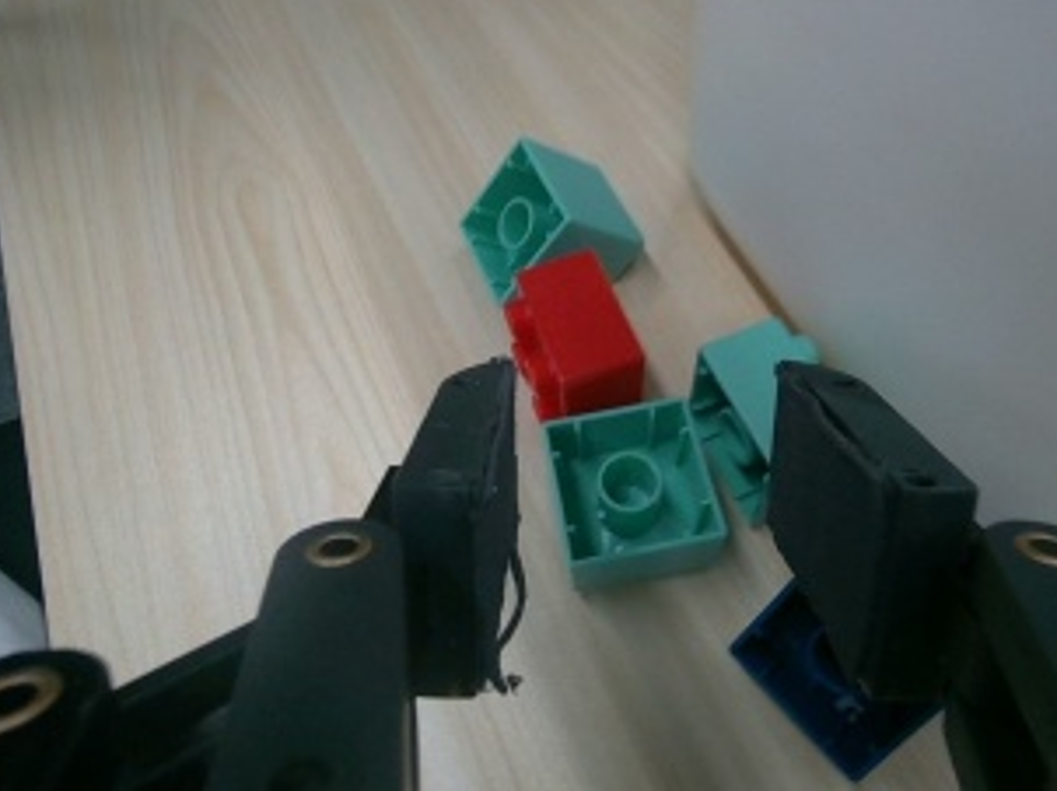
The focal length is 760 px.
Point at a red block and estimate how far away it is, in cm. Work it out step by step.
Location: (582, 334)
Edges: (546, 264), (600, 408)
Size in the image = √((600 - 546)² + (408 - 264)²) = 154 px
Actual size ≈ 3.4 cm
Depth = focal length × actual size / size in the image = 760 × 3.4 / 154 = 16.8 cm
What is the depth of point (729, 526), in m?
0.17
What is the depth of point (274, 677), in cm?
5.4
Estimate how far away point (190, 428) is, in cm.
18.7
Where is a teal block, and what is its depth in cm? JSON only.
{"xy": [635, 491], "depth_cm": 16.2}
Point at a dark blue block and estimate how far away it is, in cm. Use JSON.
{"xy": [796, 677], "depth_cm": 14.5}
